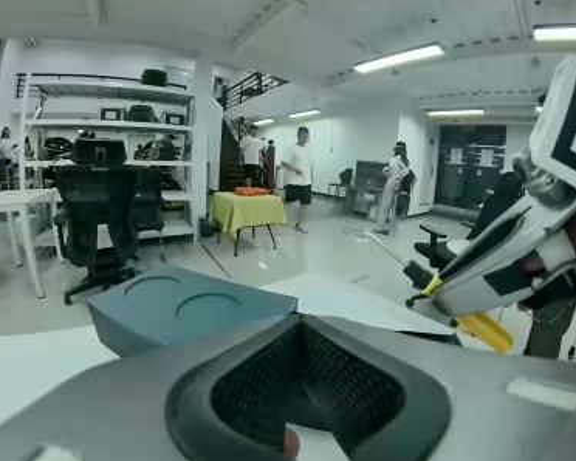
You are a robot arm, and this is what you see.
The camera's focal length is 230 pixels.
What distance separates the point at (364,191) from the camera?
Answer:
5.00 m.
Checking: how far is the point at (449,161) from my camera right now?
Answer:
4.86 m.
distance camera the point at (490,44)
Answer:
1.80 m.
the point at (192,307) further than 0.6 m from cam
Return a boolean.
Answer:
False
